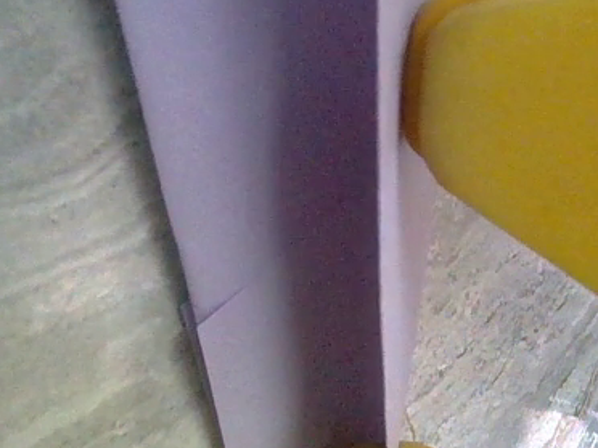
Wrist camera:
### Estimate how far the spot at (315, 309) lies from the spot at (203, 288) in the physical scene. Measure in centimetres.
1.6 cm

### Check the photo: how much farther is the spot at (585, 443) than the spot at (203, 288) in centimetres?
13.3 cm

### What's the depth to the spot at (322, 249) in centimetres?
7.4 cm

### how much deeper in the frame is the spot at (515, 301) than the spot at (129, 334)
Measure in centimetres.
6.9 cm

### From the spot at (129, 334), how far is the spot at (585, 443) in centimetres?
18.7 cm

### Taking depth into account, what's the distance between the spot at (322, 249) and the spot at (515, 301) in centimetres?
7.3 cm

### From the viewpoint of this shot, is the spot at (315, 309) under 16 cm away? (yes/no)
Yes

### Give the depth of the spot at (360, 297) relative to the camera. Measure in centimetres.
8.1 cm

